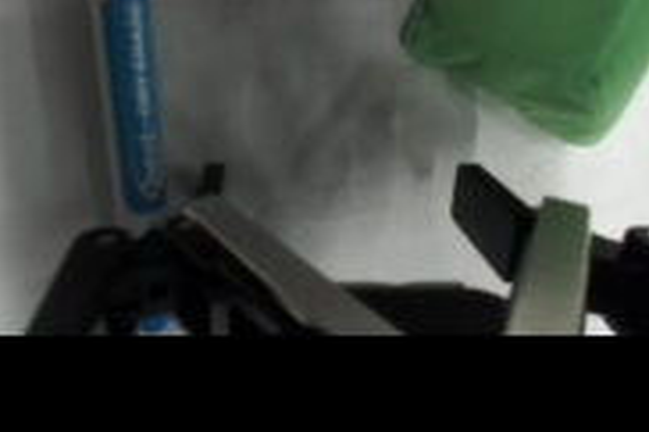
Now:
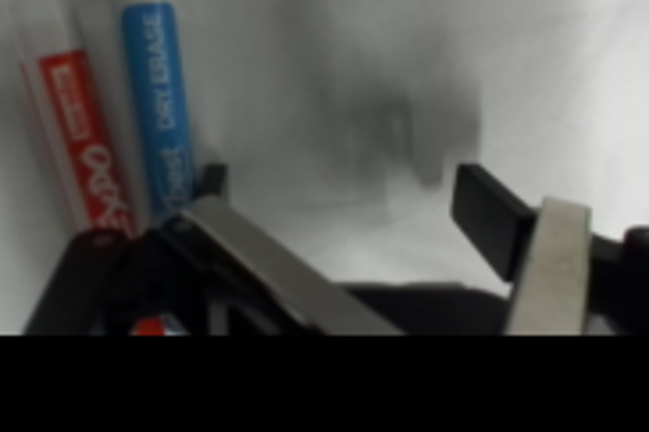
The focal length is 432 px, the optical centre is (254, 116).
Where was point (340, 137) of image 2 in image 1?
[29, 173]
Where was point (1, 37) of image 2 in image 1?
out of view
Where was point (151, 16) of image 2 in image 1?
moved
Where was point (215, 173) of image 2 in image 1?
on the gripper
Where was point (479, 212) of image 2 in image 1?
on the gripper
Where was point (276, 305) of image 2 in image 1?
on the gripper
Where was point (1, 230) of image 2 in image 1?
out of view
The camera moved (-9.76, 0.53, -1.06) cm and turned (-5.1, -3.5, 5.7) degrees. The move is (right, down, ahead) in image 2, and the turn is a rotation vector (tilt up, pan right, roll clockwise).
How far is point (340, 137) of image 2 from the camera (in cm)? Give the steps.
In image 1: (29, 173)
Lens distortion: small
Corrected for the turn = (29, 173) rotated by (5.1, 3.5, -5.7) degrees = (68, 153)
Shift in x = 68 - 340 = -272 px
Pixels from centre = 68 - 254 = -186 px
Depth = (focal length · move right - pixels from centre · move ahead) / shift = (432 · (-9.76) - (-186) · (-1.06)) / (-272) = (-4216.32 - 197.16) / (-272) = -4413.48 / (-272) = 16.2 cm
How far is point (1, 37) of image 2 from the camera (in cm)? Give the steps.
In image 1: out of view, so can't triangulate
Depth by eye ≈ 13.4 cm
